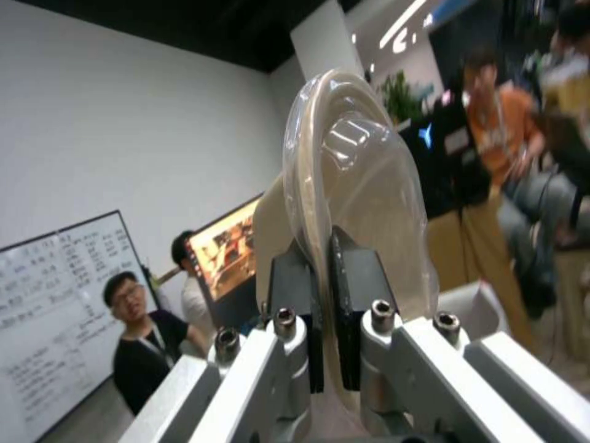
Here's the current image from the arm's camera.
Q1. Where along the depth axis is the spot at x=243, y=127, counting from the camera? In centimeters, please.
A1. 468.6

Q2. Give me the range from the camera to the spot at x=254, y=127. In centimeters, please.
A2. 493.5

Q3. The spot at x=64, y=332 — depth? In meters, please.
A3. 1.911

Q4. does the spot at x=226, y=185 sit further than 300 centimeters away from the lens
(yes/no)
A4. yes

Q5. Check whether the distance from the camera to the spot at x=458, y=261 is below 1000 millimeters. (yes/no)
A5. no

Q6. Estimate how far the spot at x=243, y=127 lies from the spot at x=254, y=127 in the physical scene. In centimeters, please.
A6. 28.8

